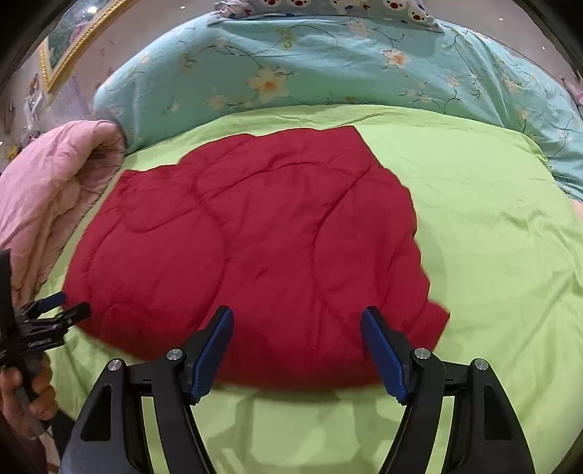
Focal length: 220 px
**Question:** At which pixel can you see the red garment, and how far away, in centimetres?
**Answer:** (x=254, y=248), 15.4 centimetres

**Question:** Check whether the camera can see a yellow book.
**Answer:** no

